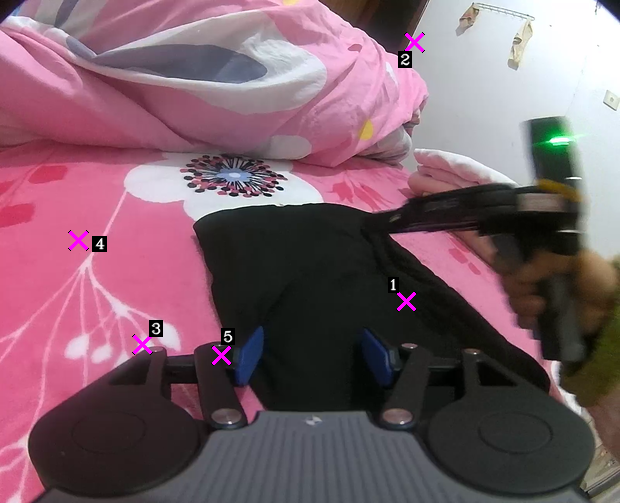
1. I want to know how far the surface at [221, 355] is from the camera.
It's about 99 millimeters away.
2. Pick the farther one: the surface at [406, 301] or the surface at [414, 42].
The more distant is the surface at [414, 42].
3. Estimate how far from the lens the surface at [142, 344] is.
127 millimeters from the camera.
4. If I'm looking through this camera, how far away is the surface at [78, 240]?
Depth: 161 millimeters.
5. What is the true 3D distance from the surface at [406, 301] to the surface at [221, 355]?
It comes to 161 millimeters.
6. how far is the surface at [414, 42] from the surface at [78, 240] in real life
Around 2256 millimeters.
